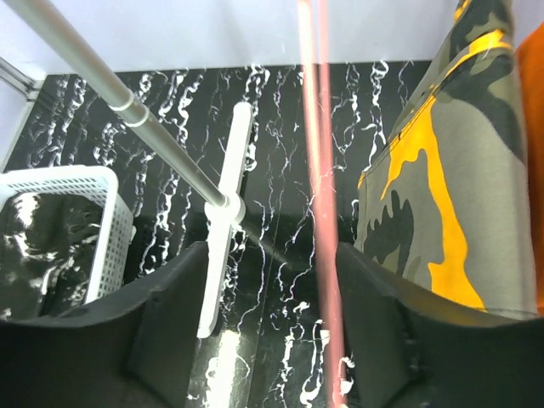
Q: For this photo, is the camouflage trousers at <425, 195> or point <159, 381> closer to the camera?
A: point <159, 381>
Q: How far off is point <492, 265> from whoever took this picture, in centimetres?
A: 19.7 centimetres
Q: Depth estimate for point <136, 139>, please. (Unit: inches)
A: 24.4 inches
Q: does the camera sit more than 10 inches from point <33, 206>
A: yes
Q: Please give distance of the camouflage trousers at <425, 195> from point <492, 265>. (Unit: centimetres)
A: 9.1 centimetres
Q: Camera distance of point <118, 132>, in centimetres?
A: 63.5 centimetres
